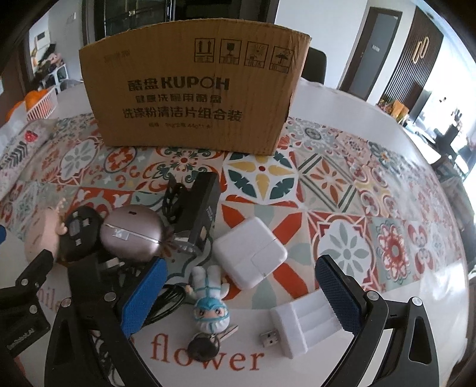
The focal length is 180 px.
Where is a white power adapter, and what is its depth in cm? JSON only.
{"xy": [248, 251], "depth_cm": 12.5}
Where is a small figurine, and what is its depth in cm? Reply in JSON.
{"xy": [210, 312], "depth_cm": 10.2}
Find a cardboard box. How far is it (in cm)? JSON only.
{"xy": [210, 84], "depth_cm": 13.5}
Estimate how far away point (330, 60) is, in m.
0.912
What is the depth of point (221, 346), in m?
0.109
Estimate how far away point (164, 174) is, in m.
0.185
